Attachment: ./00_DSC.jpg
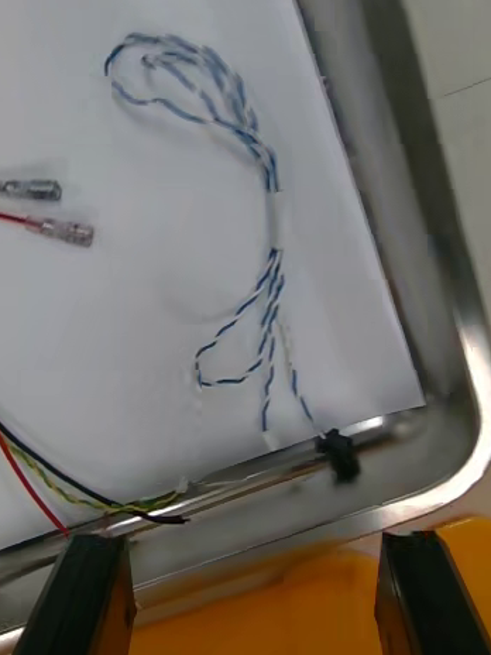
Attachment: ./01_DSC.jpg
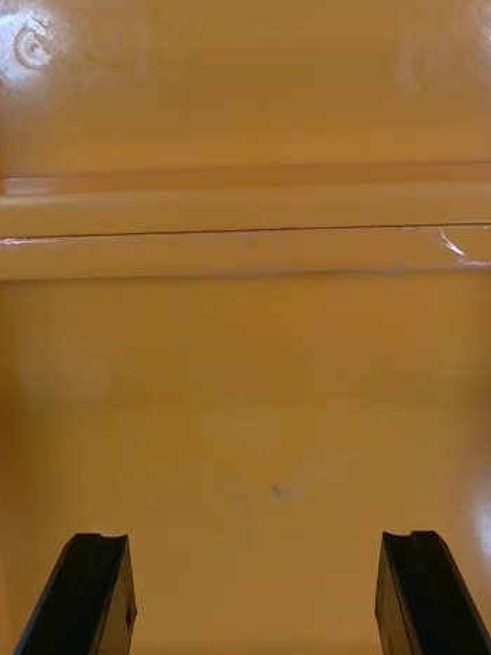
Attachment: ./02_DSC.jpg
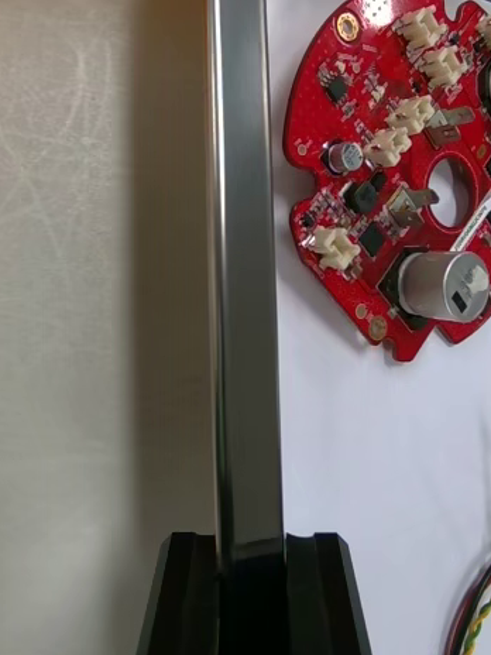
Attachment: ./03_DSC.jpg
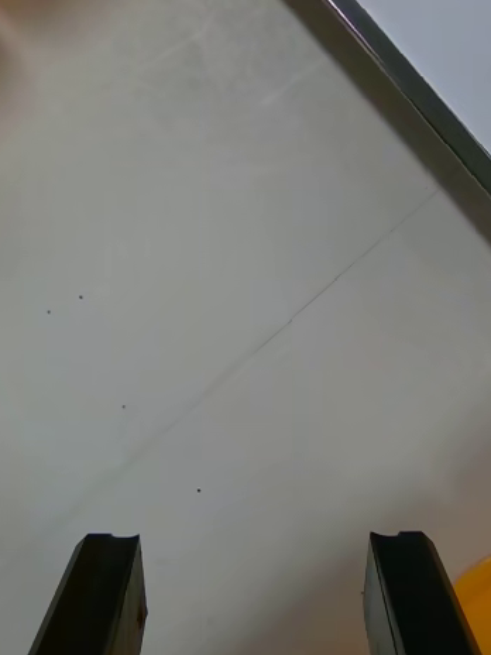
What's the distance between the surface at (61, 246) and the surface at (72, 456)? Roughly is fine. 12 cm.
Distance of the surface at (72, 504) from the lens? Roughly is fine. 32 cm.
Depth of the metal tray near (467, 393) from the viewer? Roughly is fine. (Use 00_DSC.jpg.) 19 cm.
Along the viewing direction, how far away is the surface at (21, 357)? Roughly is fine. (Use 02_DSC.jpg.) 12 cm.
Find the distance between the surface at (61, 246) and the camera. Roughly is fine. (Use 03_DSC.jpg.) 30 cm.
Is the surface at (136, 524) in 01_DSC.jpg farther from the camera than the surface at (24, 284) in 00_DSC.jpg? Yep.
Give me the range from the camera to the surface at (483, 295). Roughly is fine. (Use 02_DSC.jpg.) 14 cm.
